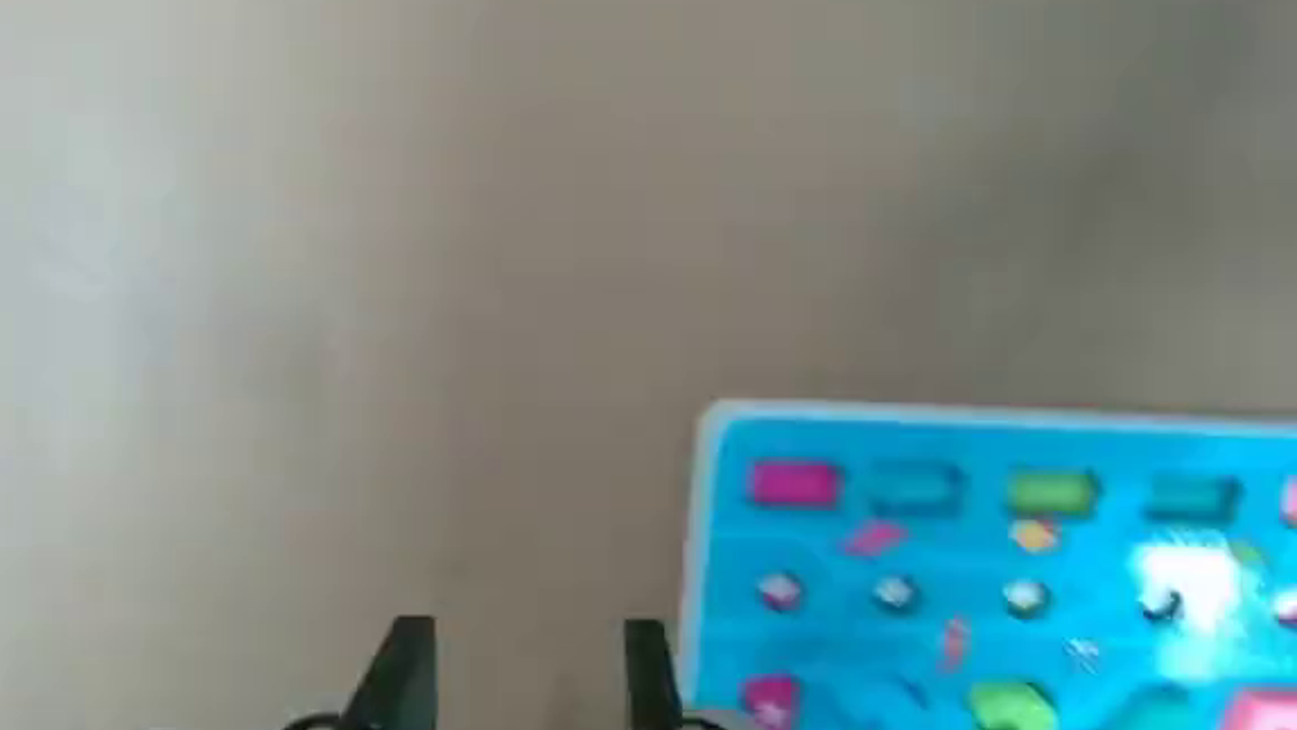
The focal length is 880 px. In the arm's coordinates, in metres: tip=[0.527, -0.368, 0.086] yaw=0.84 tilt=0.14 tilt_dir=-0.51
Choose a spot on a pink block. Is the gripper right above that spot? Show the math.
Pink block: at (803, 484)
Spot straight below the gripper: (542, 478)
Offset right in the picture ≈ 0.071 m
Offset up in the picture ≈ -0.002 m
Picture right, in the arm's axes = (cos(yaw), sin(yaw)) = (cos(0.84), sin(0.84)) = (0.667, 0.745)
Picture up, in the arm's axes = (-sin(yaw), cos(yaw)) = (-0.745, 0.667)
Move = offset right × picture right + offset up × picture up = 0.071 × (0.667, 0.745) + (-0.002) × (-0.745, 0.667) = (0.049, 0.052) m
Goal = tip + move = (0.527, -0.368) + (0.049, 0.052) = (0.576, -0.316) m
Distance to move = √(0.049² + 0.052²) = 0.071 m
Lined up (within 0.02 m)? 0.071 ≥ 0.02, so no
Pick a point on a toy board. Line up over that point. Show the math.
Toy board: at (1029, 602)
Spot straight below the gripper: (542, 478)
Offset right in the picture ≈ 0.139 m
Offset up in the picture ≈ -0.039 m
Picture right, in the arm's axes = (cos(yaw), sin(yaw)) = (cos(0.84), sin(0.84)) = (0.667, 0.745)
Picture up, in the arm's axes = (-sin(yaw), cos(yaw)) = (-0.745, 0.667)
Move = offset right × picture right + offset up × picture up = 0.139 × (0.667, 0.745) + (-0.039) × (-0.745, 0.667) = (0.122, 0.078) m
Goal = tip + move = (0.527, -0.368) + (0.122, 0.078) = (0.649, -0.290) m
Distance to move = √(0.122² + 0.078²) = 0.145 m
Lined up to begin with (within 0.02 m)? 0.145 ≥ 0.02, so no
